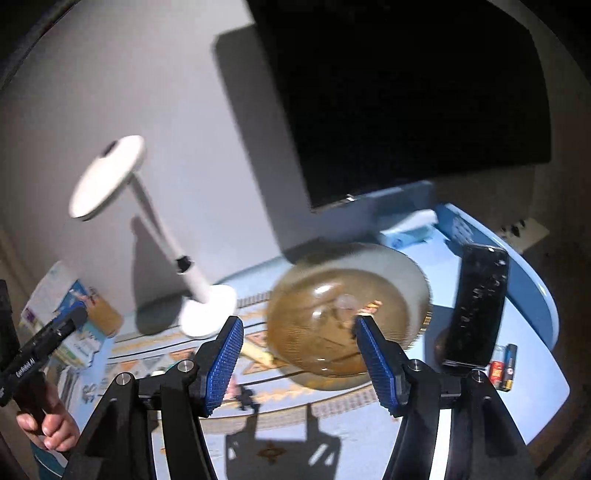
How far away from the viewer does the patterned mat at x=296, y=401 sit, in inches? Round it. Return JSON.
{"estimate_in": 12}

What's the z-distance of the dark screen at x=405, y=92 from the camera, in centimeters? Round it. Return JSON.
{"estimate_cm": 28}

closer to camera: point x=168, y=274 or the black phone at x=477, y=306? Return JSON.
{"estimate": "black phone at x=477, y=306"}

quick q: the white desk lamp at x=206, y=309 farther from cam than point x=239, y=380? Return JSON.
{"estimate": true}

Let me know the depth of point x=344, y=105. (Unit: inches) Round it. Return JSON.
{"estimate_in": 11}

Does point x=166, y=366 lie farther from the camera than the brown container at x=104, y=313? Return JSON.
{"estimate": false}

